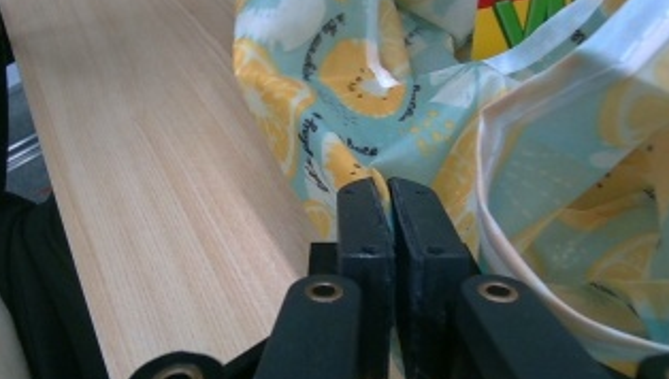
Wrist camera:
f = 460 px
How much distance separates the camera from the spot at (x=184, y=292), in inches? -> Around 7.6 inches.
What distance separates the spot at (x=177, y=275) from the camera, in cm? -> The camera is 19.7 centimetres from the spot at (x=177, y=275).
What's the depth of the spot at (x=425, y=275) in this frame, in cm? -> 7.7 centimetres from the camera.
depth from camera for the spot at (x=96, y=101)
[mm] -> Maybe 275 millimetres.
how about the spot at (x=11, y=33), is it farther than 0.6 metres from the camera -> No
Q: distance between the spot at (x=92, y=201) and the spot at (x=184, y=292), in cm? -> Estimated: 7.7 centimetres.
